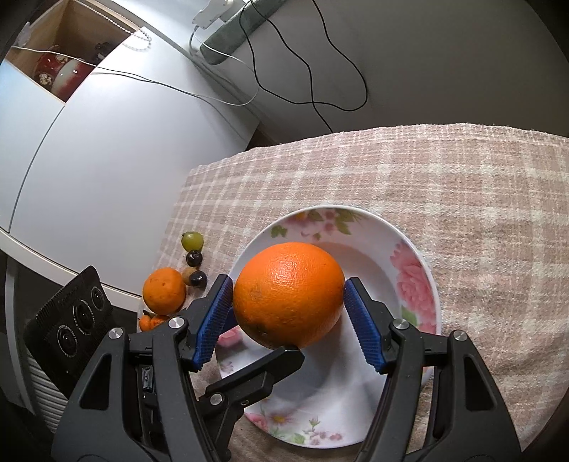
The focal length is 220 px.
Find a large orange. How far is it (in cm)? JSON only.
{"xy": [288, 295], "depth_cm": 10.0}
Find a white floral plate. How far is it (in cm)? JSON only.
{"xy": [415, 281], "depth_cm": 10.4}
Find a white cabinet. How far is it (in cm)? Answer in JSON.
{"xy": [106, 141], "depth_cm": 34.2}
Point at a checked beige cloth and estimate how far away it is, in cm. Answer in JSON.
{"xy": [462, 185], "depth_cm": 12.7}
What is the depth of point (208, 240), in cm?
31.0
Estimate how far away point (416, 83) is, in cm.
33.5
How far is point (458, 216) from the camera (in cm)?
12.3
